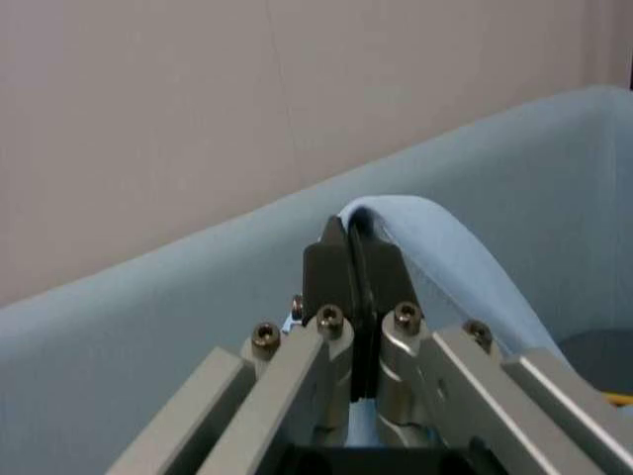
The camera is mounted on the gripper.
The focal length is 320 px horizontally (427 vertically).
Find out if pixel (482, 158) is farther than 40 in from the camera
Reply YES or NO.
NO
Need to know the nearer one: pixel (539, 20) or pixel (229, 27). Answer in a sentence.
Measured from the camera, the closer of pixel (539, 20) and pixel (229, 27) is pixel (229, 27).
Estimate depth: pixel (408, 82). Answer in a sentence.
Relative to the camera, pixel (408, 82) sits at a depth of 27.1 in.
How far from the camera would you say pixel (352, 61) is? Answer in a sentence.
The depth of pixel (352, 61) is 25.9 in.
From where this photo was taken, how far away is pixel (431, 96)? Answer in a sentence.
The range from the camera to pixel (431, 96) is 27.8 in.
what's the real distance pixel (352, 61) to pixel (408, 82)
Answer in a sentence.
The distance separating pixel (352, 61) and pixel (408, 82) is roughly 5.1 in.
